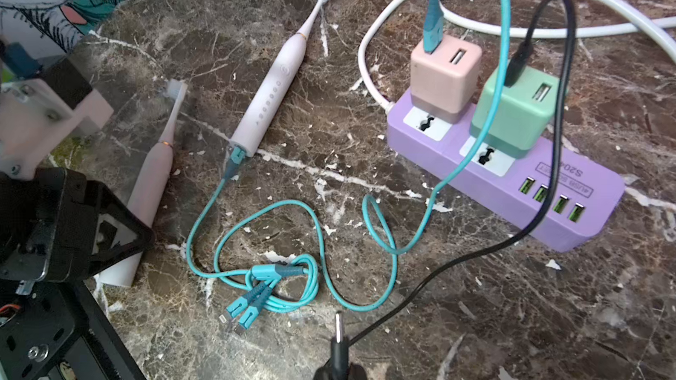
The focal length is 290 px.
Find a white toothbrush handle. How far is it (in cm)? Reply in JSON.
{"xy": [261, 111], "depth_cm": 27.0}
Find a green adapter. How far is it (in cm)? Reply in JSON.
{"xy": [525, 113], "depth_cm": 16.3}
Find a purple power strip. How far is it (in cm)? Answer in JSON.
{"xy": [590, 185], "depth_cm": 18.1}
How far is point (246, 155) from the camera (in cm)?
27.5
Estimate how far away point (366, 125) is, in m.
0.267
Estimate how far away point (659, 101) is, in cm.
22.1
